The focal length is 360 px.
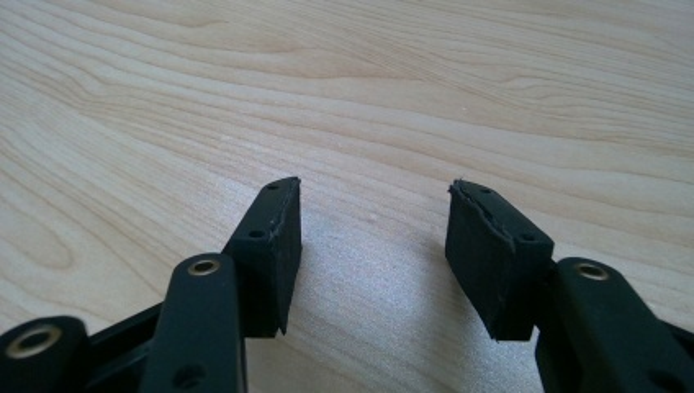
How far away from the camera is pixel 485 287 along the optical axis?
0.08 meters

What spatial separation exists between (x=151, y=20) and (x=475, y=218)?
0.631ft

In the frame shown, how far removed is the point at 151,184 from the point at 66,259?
0.108 feet

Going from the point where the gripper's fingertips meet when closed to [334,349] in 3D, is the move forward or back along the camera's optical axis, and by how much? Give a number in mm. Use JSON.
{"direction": "back", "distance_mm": 20}

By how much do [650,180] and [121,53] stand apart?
0.23 m

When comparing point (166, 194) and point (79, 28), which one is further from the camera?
point (79, 28)

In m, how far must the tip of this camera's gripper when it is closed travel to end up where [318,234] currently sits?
0.02

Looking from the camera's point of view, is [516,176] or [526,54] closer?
[516,176]

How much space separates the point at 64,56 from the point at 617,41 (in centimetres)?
27.1

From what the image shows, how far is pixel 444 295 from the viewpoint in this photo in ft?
0.33

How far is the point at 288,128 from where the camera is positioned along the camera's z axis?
139 millimetres

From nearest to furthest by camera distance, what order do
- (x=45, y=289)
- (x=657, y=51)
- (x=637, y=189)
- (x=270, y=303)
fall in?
(x=270, y=303)
(x=45, y=289)
(x=637, y=189)
(x=657, y=51)

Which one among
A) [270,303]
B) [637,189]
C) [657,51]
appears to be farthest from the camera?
[657,51]

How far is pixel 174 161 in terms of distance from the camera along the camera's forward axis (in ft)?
0.42

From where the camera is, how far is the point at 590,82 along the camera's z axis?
0.527 feet

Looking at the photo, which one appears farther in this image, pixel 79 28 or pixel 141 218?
pixel 79 28

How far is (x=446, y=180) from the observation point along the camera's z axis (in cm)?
12.6

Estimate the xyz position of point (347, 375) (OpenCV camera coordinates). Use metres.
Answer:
(0.001, 0.045, 0.089)

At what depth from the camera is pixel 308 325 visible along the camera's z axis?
9.6 cm

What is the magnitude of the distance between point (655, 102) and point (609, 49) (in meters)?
0.04

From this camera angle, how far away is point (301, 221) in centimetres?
11.6

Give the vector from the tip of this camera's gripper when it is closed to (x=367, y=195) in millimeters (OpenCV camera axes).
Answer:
(-2, -9, 9)

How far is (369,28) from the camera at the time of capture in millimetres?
183

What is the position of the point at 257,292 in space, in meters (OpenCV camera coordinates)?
(-0.018, 0.019, 0.071)

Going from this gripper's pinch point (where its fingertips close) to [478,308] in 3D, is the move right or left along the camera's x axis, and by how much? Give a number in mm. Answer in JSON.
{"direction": "right", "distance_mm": 20}

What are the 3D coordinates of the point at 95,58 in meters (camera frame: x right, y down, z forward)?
(-0.115, -0.064, 0.163)
